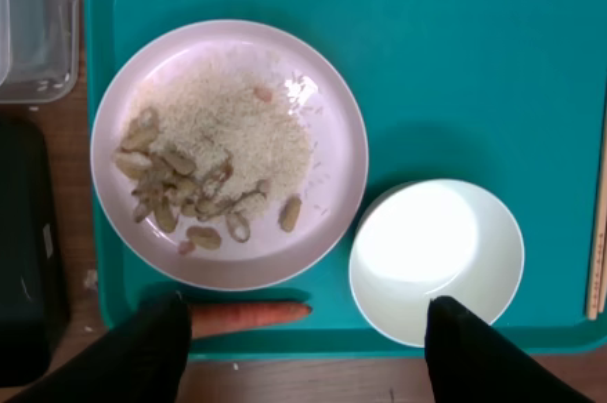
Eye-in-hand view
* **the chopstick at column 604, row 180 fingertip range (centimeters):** 33.7
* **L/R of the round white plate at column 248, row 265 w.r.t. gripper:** left
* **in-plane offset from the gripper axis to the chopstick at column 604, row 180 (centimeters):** right by 22.7; down by 9.6
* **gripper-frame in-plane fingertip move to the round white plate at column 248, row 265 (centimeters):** left by 4.5; down by 14.5
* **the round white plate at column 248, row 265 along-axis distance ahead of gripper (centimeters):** 18.9
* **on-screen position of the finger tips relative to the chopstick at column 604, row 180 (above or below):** below
